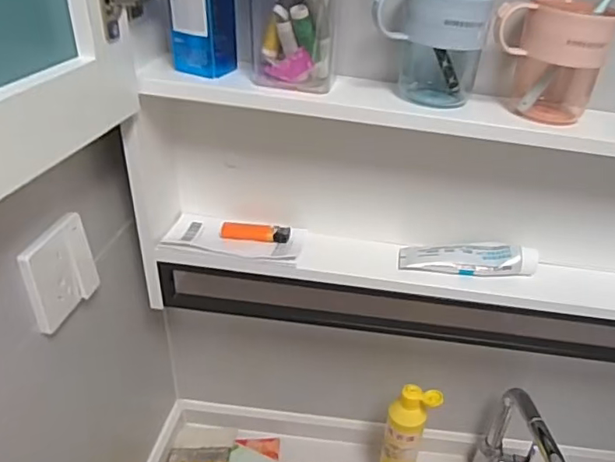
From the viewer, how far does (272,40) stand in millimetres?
558

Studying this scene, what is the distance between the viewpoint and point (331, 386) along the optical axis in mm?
942

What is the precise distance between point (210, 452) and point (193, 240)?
382 mm

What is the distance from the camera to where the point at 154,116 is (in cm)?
65.3

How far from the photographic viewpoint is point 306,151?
0.663 meters

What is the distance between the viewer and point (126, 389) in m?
0.751

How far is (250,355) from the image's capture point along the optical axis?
0.955 m

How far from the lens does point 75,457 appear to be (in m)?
0.644

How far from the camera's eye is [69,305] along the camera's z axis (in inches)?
22.13

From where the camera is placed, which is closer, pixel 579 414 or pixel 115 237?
pixel 115 237

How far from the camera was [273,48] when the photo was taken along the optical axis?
560 millimetres

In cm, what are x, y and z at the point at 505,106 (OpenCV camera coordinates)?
(20.6, -12.7, 54.7)

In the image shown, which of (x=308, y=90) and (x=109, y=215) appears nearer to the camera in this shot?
(x=308, y=90)

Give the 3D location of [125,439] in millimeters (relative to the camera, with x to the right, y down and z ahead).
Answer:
(-244, 289, 762)

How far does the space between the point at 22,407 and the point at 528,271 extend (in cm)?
55.4

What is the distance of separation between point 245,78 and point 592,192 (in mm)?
476

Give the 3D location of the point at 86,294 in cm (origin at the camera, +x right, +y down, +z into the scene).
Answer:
(-22.0, 6.9, 58.6)

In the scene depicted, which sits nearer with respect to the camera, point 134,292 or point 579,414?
point 134,292

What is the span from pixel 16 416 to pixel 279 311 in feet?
1.058

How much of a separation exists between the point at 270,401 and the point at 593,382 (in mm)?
603

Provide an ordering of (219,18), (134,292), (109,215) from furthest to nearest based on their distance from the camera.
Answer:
1. (134,292)
2. (109,215)
3. (219,18)

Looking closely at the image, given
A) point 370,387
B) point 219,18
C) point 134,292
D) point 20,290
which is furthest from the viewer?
point 370,387

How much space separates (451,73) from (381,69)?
7.8 cm
